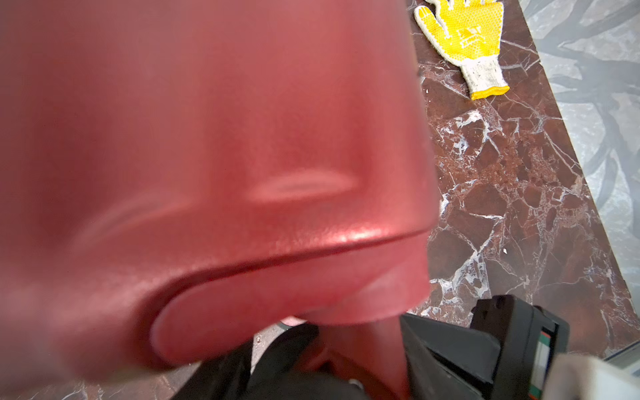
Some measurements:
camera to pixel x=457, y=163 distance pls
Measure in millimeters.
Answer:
339 mm
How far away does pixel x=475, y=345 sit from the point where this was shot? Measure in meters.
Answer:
0.114 m
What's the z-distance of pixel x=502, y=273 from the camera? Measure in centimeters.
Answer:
32.3 cm
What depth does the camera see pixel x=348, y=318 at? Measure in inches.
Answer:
2.4 in
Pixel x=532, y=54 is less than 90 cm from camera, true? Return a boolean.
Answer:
true
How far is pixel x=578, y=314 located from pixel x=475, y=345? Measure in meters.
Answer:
0.390 m
